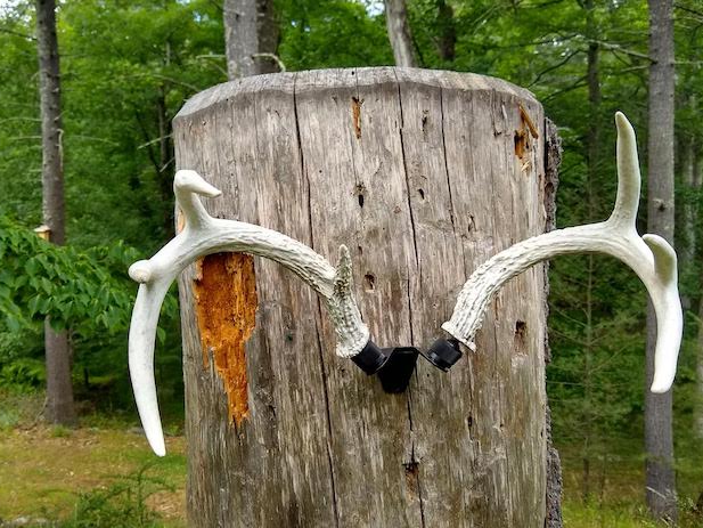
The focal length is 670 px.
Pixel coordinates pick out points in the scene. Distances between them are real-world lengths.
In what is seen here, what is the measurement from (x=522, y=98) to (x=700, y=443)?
820 cm

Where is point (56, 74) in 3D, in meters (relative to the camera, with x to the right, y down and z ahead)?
(-4.61, -2.96, 10.24)

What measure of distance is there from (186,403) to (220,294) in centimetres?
41

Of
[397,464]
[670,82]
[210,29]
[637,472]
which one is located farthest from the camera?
[210,29]

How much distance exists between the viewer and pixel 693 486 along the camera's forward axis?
8.66 metres

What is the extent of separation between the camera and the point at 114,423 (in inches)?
491

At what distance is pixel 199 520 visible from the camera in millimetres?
1762

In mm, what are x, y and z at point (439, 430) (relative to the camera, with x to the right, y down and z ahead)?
(207, 394, 1584)

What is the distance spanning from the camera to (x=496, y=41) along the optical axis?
1135 cm

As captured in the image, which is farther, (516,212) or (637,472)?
(637,472)

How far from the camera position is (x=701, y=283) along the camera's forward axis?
10710 mm

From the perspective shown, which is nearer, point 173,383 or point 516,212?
point 516,212

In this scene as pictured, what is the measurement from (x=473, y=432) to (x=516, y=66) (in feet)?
35.2

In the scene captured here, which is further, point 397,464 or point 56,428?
point 56,428

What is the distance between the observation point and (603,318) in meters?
9.44

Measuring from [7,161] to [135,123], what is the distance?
8.80 ft

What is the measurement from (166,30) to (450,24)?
5.77 metres

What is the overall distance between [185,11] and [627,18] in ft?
25.7

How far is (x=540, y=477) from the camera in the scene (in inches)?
69.3

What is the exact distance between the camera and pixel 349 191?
159 cm

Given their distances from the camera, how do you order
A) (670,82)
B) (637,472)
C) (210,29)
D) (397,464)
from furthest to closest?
(210,29) > (637,472) > (670,82) > (397,464)

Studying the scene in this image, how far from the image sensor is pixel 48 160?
10.0m

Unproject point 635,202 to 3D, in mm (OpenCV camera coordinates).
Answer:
(625, -136, 1490)
